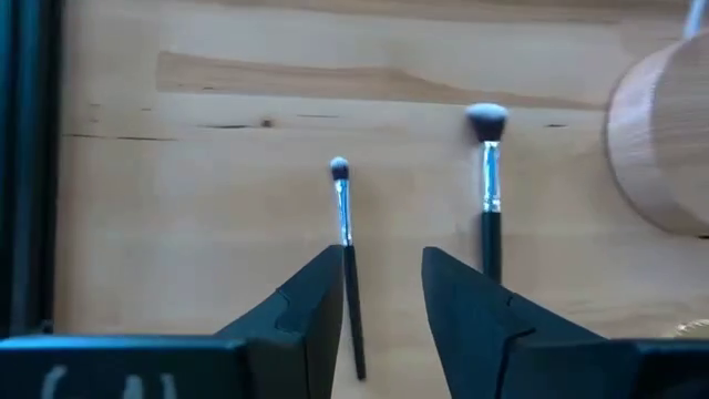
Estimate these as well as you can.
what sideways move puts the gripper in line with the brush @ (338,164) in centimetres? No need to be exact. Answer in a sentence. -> Measured sideways from the fingers, the position of the brush @ (338,164) is 2 cm to the left.
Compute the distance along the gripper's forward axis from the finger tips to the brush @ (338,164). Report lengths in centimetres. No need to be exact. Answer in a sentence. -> Counting only the direction the gripper points, the brush @ (338,164) is ahead of the jaw tips by 13 cm.
